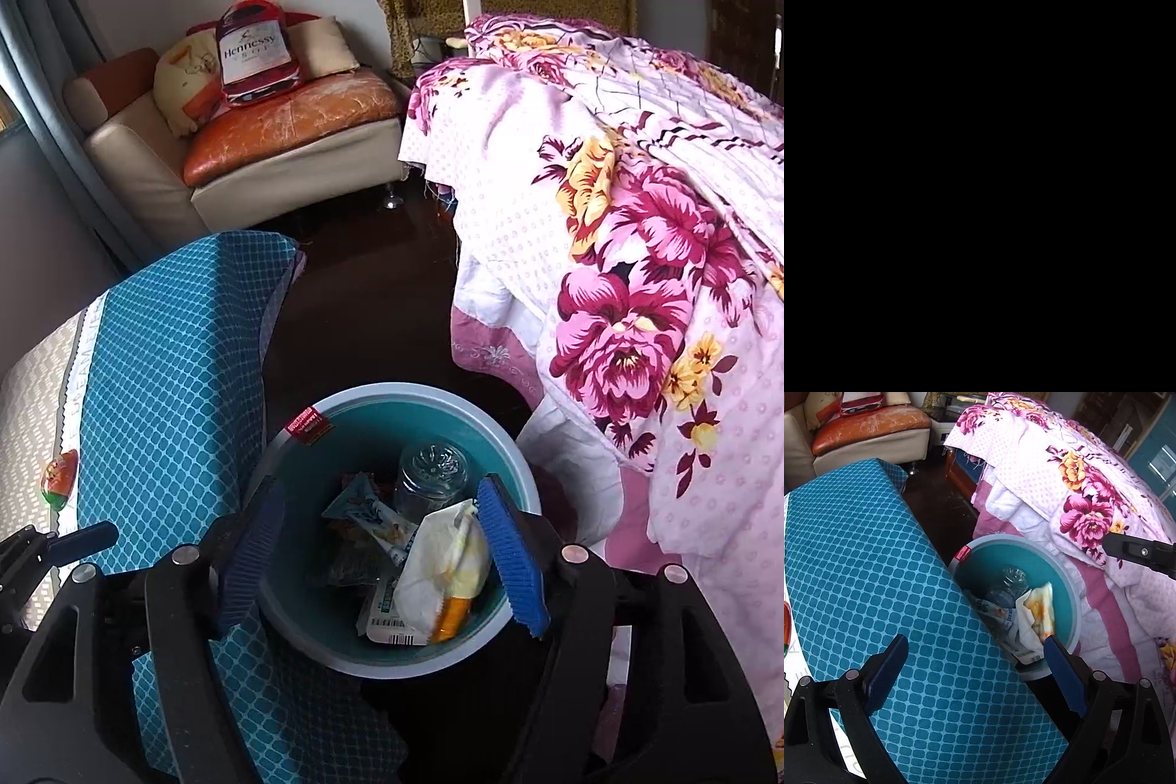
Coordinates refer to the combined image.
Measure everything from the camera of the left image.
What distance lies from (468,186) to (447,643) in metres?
0.44

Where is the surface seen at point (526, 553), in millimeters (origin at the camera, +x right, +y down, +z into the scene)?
(32, 38, 78)

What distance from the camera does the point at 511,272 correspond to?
1.141 ft

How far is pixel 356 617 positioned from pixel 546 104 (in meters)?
0.56

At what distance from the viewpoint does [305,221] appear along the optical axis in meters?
1.20

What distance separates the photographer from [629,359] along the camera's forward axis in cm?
21.1

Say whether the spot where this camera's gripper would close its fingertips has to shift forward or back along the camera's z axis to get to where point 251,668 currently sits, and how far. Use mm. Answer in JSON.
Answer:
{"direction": "forward", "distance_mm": 44}

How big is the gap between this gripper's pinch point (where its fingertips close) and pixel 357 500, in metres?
0.26

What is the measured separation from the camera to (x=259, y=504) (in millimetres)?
100

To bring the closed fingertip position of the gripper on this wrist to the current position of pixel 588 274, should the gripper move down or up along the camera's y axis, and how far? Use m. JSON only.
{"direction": "up", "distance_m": 0.117}

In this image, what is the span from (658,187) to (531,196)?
116mm

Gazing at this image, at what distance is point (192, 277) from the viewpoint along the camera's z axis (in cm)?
35.7

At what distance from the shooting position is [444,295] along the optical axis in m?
0.97

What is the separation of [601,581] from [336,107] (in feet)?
3.63

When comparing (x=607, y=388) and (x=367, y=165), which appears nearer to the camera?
(x=607, y=388)

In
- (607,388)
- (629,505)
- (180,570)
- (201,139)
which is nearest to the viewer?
(180,570)

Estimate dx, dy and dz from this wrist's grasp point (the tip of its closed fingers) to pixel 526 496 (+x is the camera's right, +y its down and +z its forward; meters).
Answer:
(0.101, 0.041, 0.121)

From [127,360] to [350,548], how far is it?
12.01 inches

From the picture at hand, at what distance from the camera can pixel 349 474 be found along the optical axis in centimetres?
40.5

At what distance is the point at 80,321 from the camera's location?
0.38 m

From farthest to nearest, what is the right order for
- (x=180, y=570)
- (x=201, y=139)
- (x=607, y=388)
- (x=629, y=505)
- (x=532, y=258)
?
(x=201, y=139)
(x=532, y=258)
(x=629, y=505)
(x=607, y=388)
(x=180, y=570)

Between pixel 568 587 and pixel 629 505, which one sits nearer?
pixel 568 587

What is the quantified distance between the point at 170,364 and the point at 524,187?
361mm

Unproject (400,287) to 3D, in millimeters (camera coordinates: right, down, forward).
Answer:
(22, -294, 1015)

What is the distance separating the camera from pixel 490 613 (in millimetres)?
223

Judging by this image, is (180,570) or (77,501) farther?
(77,501)

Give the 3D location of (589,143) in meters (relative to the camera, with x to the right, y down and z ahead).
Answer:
(0.168, -0.208, 0.227)
